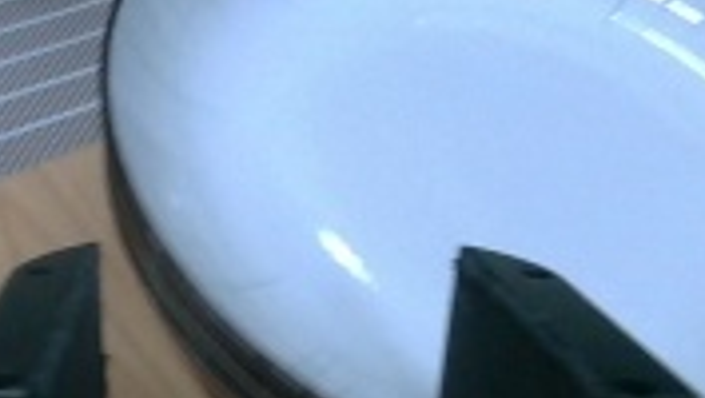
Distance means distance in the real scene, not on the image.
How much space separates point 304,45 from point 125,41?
5.9 centimetres

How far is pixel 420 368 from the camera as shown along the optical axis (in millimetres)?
177

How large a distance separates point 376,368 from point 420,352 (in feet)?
0.040

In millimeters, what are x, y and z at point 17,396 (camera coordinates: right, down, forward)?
(-27, 16, 67)

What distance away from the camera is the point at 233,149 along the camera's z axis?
0.641 feet

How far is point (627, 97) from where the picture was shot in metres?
0.243

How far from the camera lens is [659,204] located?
0.222 m

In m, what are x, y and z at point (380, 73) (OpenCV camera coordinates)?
(0.006, -0.031, 0.229)

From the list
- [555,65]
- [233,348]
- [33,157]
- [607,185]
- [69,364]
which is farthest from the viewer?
[555,65]

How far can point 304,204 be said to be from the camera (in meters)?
0.196

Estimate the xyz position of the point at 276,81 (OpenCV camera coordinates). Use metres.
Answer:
(-0.019, -0.028, 0.214)

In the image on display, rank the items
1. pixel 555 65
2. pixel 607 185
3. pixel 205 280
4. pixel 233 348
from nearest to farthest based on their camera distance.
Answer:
pixel 233 348 < pixel 205 280 < pixel 607 185 < pixel 555 65

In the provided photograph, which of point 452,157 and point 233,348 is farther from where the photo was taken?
point 452,157

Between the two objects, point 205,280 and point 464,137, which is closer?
point 205,280

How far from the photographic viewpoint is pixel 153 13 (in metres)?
0.188

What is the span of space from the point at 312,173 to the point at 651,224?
3.14 inches

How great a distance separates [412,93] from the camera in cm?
22.9

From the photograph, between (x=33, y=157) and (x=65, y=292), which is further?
(x=33, y=157)

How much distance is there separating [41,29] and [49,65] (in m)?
0.015

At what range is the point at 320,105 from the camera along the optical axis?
216mm

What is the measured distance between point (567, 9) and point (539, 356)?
184mm

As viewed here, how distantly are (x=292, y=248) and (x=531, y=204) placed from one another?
0.201 feet

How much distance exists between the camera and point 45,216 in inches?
7.55
